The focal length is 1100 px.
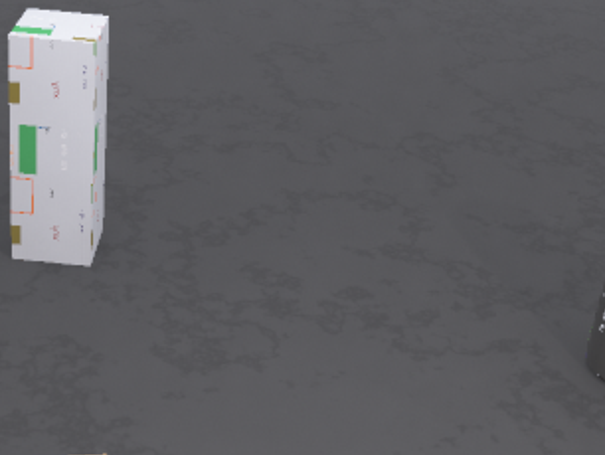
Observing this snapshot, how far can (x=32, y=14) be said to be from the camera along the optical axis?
2.919 feet

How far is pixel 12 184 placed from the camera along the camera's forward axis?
908 millimetres

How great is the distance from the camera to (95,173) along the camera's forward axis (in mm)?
922

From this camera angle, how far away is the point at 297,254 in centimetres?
100.6

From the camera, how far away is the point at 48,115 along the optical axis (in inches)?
34.57
